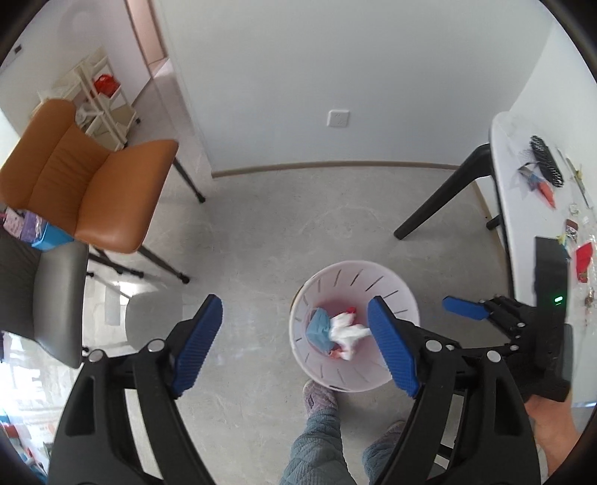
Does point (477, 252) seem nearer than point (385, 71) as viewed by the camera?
No

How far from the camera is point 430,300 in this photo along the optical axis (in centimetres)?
92.5

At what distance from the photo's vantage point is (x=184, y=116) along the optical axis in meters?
1.404

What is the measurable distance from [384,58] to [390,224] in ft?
2.532

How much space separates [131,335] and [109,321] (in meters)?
0.178

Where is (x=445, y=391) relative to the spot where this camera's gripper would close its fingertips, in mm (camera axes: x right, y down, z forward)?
(44, 8, -85)

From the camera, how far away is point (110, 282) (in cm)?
94.0

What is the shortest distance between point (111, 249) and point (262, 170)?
845 millimetres

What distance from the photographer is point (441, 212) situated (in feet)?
3.643

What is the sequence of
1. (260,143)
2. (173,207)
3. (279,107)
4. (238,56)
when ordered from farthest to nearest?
(173,207)
(260,143)
(279,107)
(238,56)

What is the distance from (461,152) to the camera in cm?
108.2

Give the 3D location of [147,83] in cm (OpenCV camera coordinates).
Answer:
(-169.2, -184.0, 174.6)

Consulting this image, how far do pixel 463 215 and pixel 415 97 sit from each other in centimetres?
76.8

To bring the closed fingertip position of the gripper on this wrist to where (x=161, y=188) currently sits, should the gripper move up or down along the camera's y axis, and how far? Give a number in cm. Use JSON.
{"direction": "up", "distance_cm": 21.0}

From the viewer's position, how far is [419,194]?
3.781 ft

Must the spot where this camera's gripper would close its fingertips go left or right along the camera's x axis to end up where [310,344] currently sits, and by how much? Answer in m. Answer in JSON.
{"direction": "right", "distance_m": 0.045}

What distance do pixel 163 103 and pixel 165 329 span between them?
183.7cm

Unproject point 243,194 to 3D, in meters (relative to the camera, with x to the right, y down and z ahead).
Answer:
(-0.256, -0.246, 1.125)

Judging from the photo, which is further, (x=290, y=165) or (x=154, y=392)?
(x=290, y=165)

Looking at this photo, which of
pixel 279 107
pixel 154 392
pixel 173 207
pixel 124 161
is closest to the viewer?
pixel 154 392

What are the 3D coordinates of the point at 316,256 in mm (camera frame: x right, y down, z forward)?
(98, 60, 1008)

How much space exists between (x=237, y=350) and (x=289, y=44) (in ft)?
3.826

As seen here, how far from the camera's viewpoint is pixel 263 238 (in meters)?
1.036

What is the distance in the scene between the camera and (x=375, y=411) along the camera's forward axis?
73.3 centimetres

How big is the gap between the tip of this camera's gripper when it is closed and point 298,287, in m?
0.838

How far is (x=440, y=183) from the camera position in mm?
1195

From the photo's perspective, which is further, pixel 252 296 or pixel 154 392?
pixel 252 296
